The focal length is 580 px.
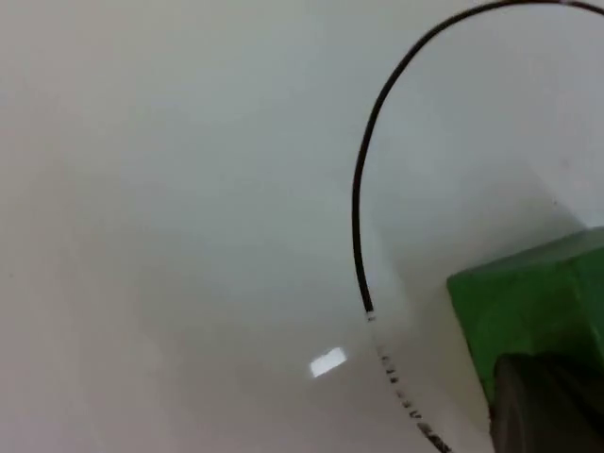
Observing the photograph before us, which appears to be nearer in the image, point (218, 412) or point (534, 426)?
point (534, 426)

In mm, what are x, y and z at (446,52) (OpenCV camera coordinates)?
(43, -56, 176)

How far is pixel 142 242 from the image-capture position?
0.147 meters

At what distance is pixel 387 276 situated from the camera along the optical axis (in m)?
0.159

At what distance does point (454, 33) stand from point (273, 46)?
0.186ft

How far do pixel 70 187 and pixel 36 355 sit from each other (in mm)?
41

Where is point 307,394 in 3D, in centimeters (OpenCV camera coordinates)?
(0.0, 4.0, 14.8)

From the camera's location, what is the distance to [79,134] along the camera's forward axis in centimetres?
14.8

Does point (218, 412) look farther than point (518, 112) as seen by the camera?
No

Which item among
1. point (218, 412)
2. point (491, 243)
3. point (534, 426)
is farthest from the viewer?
point (491, 243)

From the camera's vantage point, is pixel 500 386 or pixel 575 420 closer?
pixel 575 420

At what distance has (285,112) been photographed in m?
0.161

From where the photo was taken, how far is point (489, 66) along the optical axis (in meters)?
0.178

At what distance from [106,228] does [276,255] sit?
0.043m

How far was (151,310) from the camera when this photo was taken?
14.4 cm

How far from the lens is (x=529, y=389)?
0.100 metres

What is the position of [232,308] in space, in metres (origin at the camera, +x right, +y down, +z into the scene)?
(-0.019, 0.018, 0.148)

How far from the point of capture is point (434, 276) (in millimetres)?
161

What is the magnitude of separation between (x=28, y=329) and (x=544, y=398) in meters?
0.112

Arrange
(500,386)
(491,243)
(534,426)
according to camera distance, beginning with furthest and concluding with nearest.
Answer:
(491,243) > (500,386) > (534,426)

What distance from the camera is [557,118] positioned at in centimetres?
18.0

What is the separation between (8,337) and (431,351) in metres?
0.106

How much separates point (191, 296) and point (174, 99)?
0.174ft
